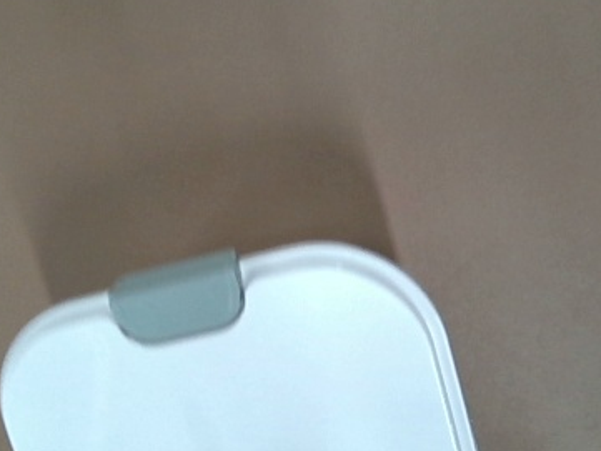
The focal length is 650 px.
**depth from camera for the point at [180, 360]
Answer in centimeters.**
That's 31.1 cm.

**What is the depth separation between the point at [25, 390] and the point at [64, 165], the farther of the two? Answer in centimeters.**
Close to 13.8 cm.

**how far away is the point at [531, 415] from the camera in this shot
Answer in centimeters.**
Close to 45.6 cm.

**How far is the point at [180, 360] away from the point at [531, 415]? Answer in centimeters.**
Straight line: 27.6 cm.

